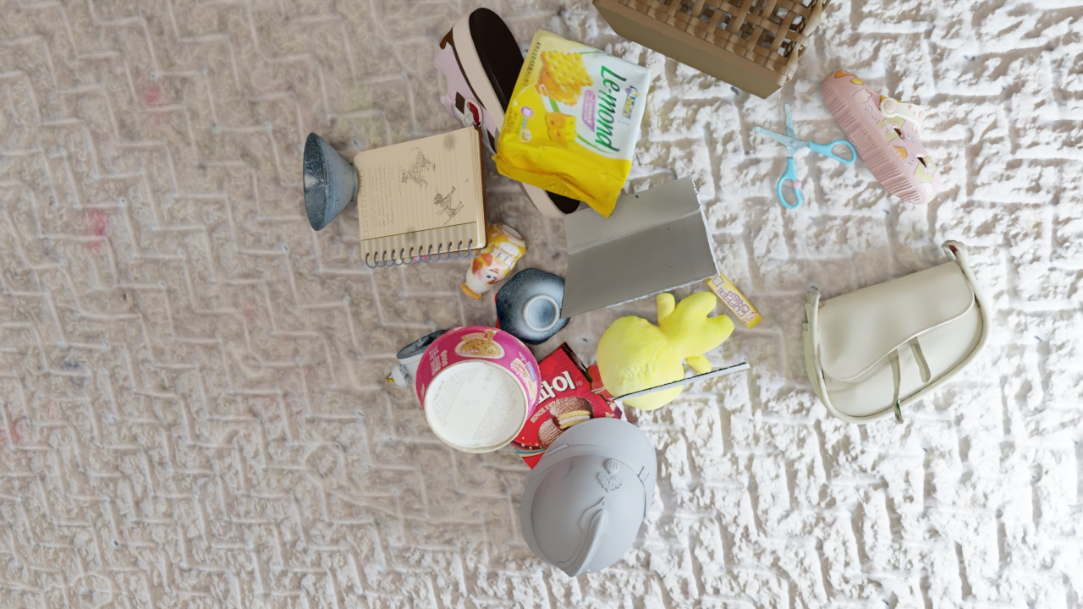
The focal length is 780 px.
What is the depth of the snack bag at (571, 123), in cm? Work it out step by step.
Edges: (601, 51), (547, 191)
Physical size ~ 18.4 cm
Apparent size = sqrt((601 - 547)**2 + (191 - 51)**2) = 150 px
Depth = focal length * physical size / apparent size = 780 * 18.4 / 150 = 95.7 cm
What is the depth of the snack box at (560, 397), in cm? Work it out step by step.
Edges: (510, 443), (593, 380)
Physical size ~ 15.1 cm
Apparent size = sqrt((593 - 510)**2 + (443 - 380)**2) = 104 px
Depth = focal length * physical size / apparent size = 780 * 15.1 / 104 = 113.2 cm
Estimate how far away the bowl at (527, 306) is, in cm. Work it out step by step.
Edges: (533, 267), (533, 345)
Physical size ~ 10.7 cm
Apparent size = 345 - 267 = 78 px
Depth = focal length * physical size / apparent size = 780 * 10.7 / 78 = 107.0 cm
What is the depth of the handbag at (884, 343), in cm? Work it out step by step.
Edges: (807, 372), (987, 310)
Physical size ~ 23.8 cm
Apparent size = sqrt((987 - 807)**2 + (372 - 310)**2) = 190 px
Depth = focal length * physical size / apparent size = 780 * 23.8 / 190 = 97.7 cm
